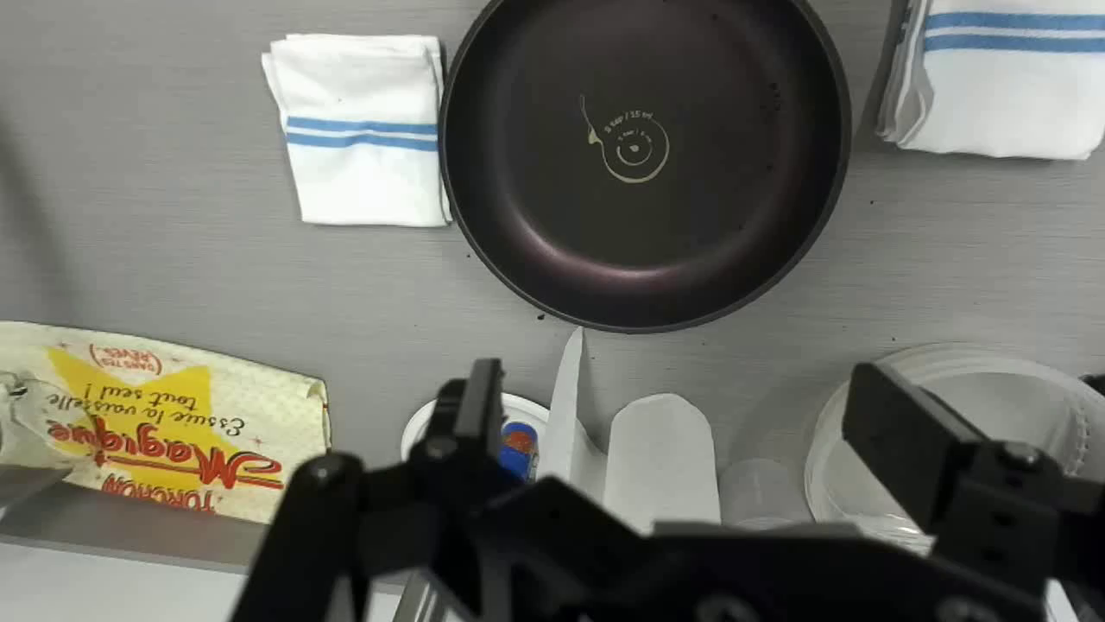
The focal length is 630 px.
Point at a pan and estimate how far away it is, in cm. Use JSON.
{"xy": [646, 115], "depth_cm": 51.6}
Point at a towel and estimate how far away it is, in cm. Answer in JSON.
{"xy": [355, 85], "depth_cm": 54.6}
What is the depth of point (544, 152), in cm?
54.4
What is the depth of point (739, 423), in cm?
66.2
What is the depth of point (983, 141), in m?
0.465
